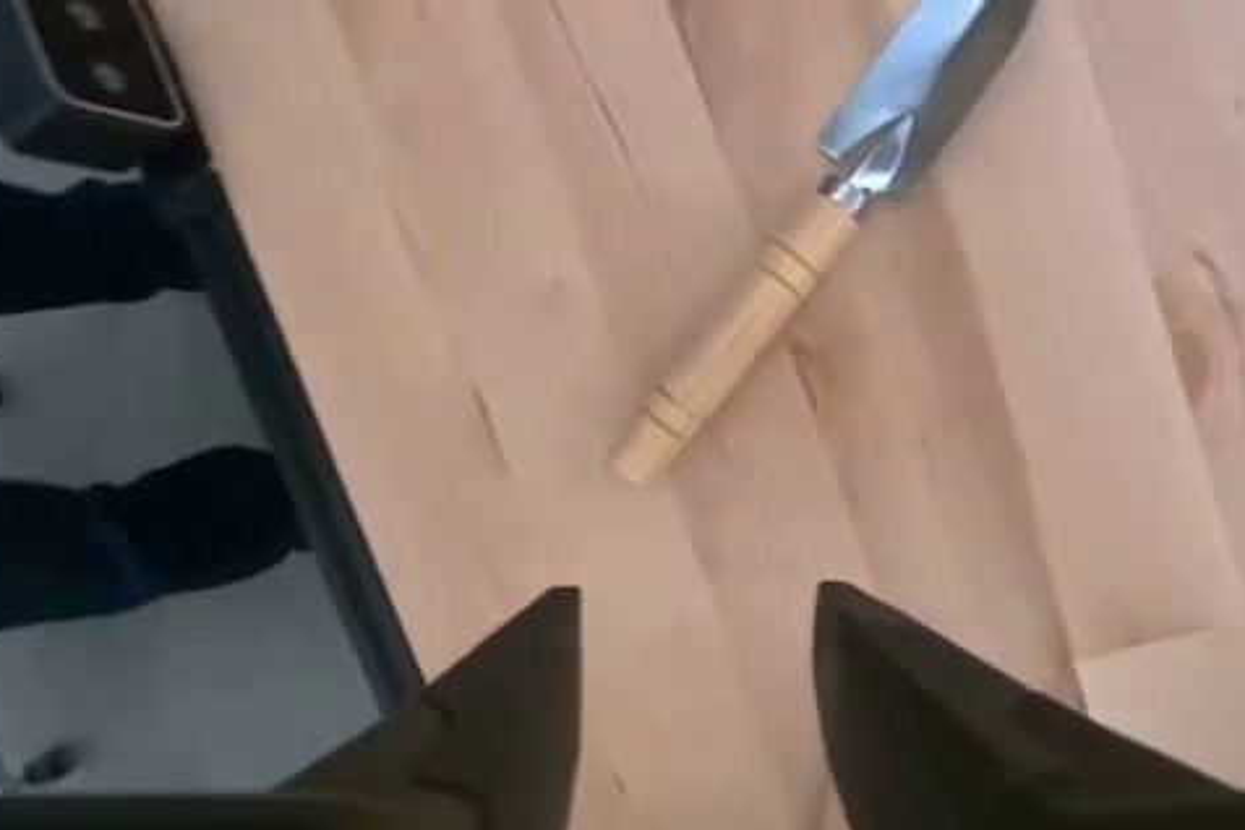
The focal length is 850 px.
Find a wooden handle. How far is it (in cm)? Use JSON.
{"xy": [794, 259], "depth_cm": 22.4}
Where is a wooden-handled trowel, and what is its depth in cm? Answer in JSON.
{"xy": [922, 87], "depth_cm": 21.7}
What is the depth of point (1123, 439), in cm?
22.3
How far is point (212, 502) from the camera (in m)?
0.93
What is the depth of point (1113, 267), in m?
0.22
